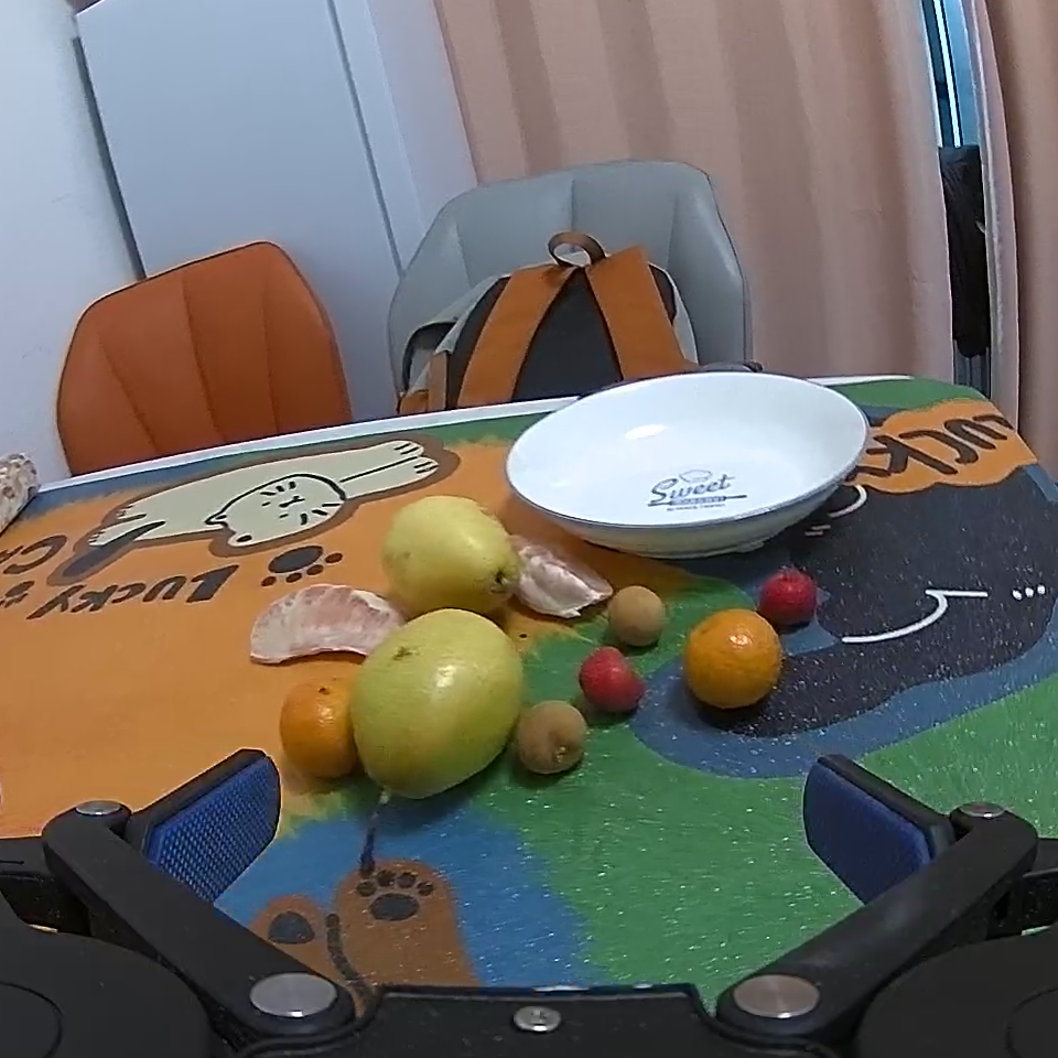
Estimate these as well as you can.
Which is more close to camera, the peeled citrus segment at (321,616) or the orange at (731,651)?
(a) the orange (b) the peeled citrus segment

a

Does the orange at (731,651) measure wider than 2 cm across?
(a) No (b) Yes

b

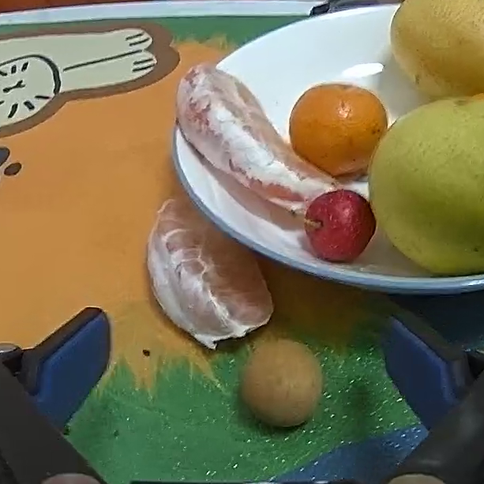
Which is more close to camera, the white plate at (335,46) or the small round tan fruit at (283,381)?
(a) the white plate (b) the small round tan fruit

b

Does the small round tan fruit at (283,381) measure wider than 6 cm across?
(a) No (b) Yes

a

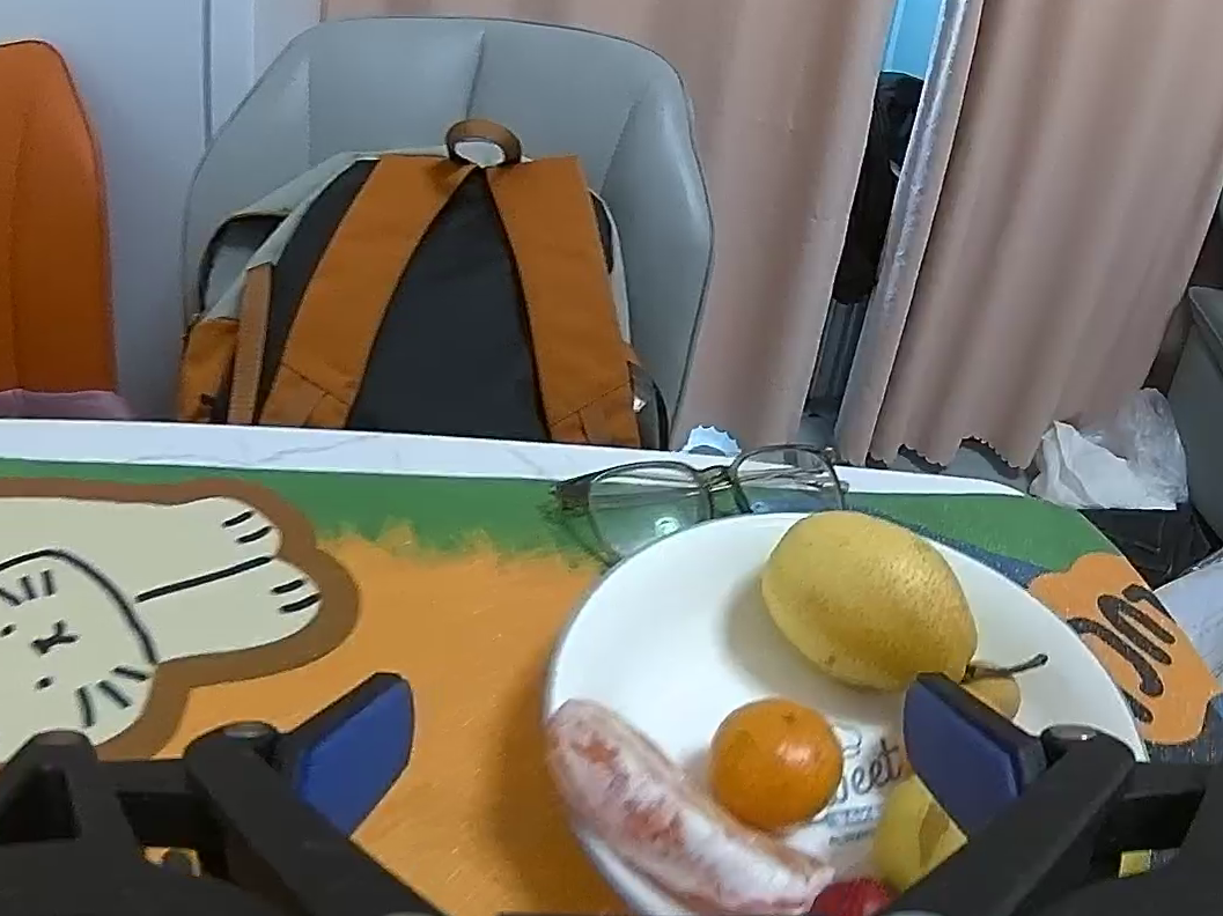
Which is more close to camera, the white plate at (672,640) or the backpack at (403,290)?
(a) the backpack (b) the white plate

b

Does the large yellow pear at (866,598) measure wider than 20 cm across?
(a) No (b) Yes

a

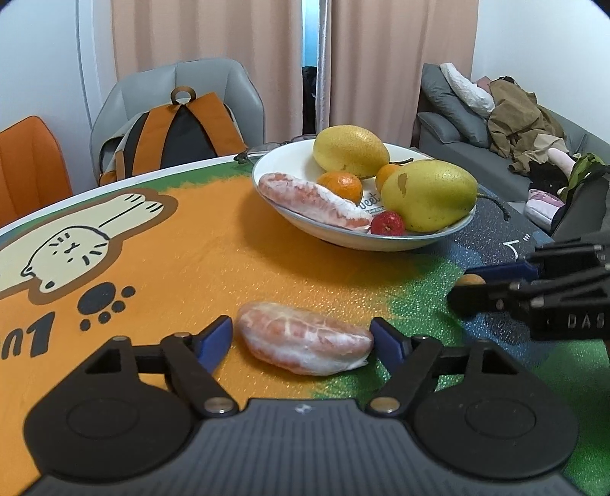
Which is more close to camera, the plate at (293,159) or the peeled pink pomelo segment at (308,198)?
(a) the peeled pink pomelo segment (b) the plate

a

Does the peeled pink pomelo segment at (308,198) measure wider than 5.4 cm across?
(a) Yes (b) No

b

